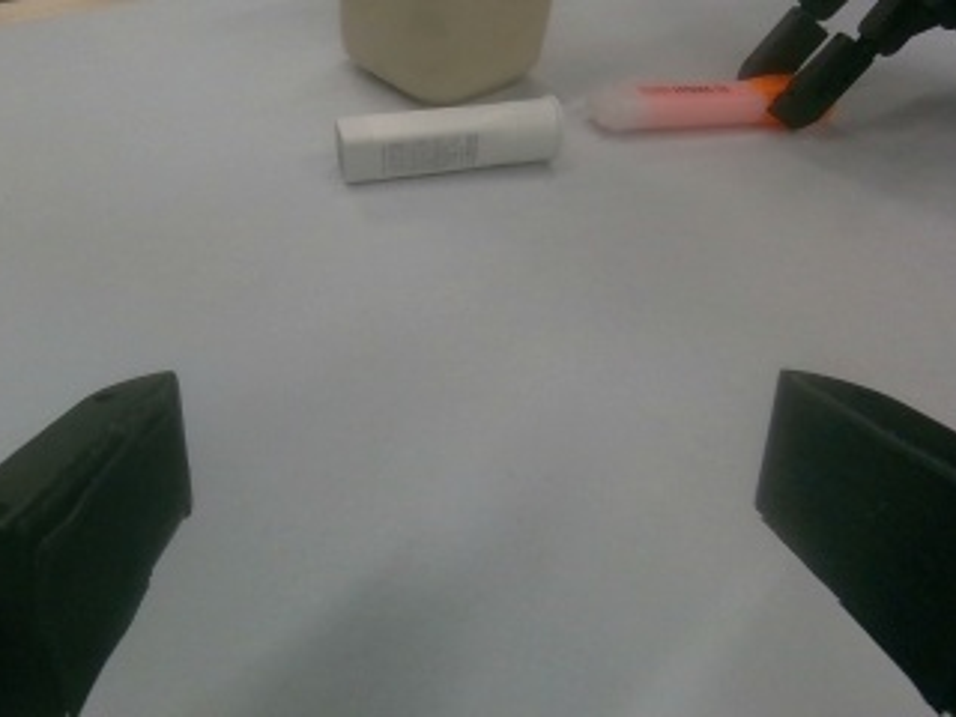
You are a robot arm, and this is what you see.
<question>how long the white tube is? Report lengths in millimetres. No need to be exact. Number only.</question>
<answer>89</answer>
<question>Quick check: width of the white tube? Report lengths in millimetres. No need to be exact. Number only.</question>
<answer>23</answer>
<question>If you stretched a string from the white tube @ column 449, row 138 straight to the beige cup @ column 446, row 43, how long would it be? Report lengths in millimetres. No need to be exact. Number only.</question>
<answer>55</answer>
